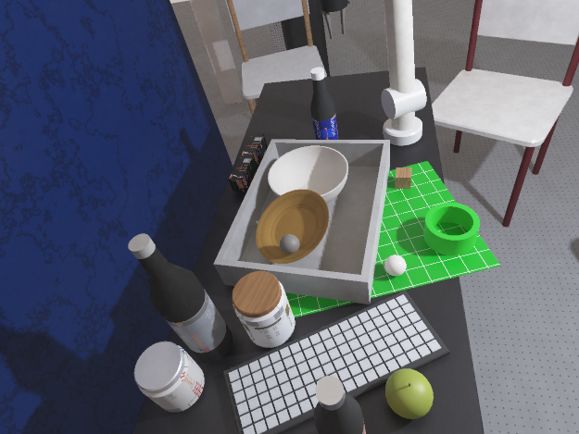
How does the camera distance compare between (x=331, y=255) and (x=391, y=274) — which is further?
(x=331, y=255)

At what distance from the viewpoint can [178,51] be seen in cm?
127.9

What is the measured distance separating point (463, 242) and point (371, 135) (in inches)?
17.48

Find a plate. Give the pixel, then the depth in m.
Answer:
(295, 220), 0.817 m

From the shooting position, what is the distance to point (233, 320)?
753 mm

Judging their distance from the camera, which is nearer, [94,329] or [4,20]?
[4,20]

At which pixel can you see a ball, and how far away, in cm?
(289, 244), 74.9 cm

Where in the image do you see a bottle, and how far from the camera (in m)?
[322,108], 0.933 m

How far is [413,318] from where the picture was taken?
0.67 metres

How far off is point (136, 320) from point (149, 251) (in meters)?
0.63

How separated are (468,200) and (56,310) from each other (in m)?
1.70

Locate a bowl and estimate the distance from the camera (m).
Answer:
(309, 171), 0.978 m

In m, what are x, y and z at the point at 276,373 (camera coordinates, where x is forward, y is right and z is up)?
(0.652, -0.022, -0.263)

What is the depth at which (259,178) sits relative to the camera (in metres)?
0.92

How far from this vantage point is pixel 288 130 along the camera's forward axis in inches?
45.60

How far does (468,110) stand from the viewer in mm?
1539

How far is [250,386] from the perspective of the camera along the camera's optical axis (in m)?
0.65

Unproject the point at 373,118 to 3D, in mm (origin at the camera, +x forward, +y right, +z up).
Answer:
(1115, 242, 282)

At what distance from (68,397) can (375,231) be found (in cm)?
73.0

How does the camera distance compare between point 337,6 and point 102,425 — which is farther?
point 337,6

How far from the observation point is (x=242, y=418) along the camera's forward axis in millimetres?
611
